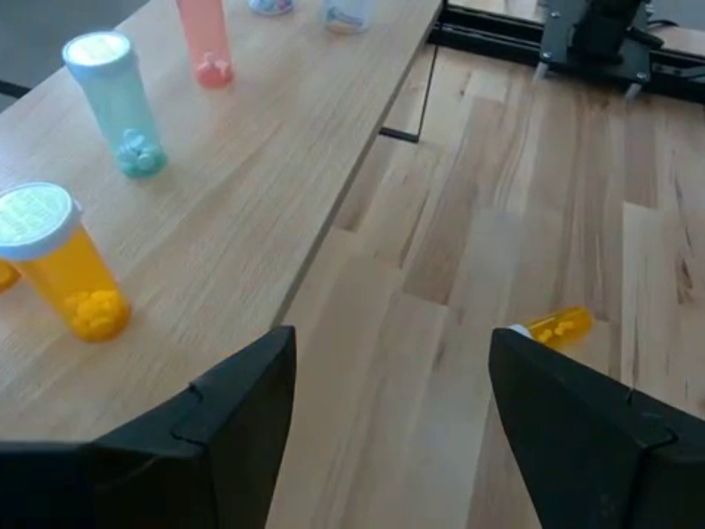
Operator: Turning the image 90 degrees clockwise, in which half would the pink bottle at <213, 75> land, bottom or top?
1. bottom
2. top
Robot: 2
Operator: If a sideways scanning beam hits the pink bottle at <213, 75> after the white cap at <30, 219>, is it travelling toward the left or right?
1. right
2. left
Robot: 1
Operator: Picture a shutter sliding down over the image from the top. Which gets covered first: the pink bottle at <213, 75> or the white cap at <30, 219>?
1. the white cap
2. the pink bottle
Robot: 2
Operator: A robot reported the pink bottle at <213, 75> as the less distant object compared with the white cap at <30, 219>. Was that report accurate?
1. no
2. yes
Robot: 1
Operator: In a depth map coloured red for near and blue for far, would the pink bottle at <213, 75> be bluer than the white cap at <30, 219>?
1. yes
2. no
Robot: 1
